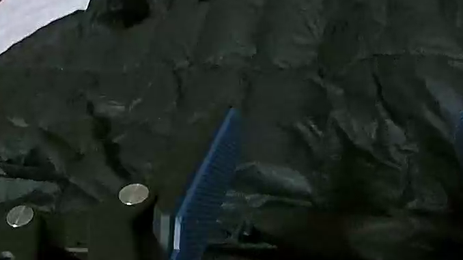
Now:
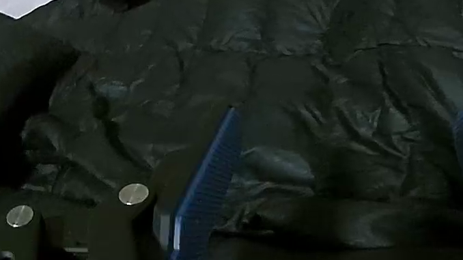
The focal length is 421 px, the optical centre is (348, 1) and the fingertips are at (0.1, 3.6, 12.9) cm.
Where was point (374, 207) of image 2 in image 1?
[372, 219]
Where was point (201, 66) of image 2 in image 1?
[198, 83]
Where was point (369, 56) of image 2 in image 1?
[364, 67]
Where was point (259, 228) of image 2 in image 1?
[258, 241]
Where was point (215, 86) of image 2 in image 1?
[212, 103]
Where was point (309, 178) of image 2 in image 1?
[307, 191]
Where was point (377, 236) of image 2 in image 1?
[376, 248]
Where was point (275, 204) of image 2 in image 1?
[274, 216]
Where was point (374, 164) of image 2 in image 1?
[372, 176]
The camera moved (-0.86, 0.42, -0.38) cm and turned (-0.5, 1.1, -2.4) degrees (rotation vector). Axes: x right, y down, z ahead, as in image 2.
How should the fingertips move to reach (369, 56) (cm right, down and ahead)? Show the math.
Same point in image 1: (364, 67)
Lens distortion: small
Without the rotation = (364, 67) rotated by (0.5, -1.1, 2.4) degrees = (353, 64)
Shift in x = 353 - 369 = -16 px
Pixels from centre = 353 - 348 = 5 px
Depth = (focal length × move right - pixels from centre × move ahead) / shift = (421 × (-0.86) - 5 × (-0.38)) / (-16) = (-362.06 - (-1.9)) / (-16) = -360.16 / (-16) = 22.5 cm
Right of the camera = (x - centre x) × depth / focal length = (369 - 348) × 22.5 / 421 = 1.1 cm
Down from the camera = (y - centre y) × depth / focal length = (56 - 1) × 22.5 / 421 = 2.9 cm
Offset = (right, down, depth) - fingertips = (1.1, 2.9, 22.5) - (0.1, 3.6, 12.9) = (1.0, -0.7, 9.6) cm
Between the fingers? no
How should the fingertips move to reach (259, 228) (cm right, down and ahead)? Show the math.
Same point in image 1: (258, 241)
Lens distortion: too large to triangulate
Depth by eye ≈ 15.3 cm
Right of the camera ≈ -3.7 cm
Down from the camera ≈ 9.4 cm
Offset = (right, down, depth) - fingertips = (-3.7, 9.4, 15.3) - (0.1, 3.6, 12.9) = (-3.8, 5.8, 2.4) cm
Between the fingers? no
